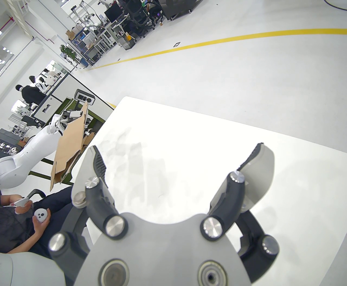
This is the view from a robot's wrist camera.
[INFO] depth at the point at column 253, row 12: 196.2 centimetres
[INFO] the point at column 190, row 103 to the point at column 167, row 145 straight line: 122.3 centimetres
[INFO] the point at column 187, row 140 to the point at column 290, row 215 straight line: 30.2 centimetres
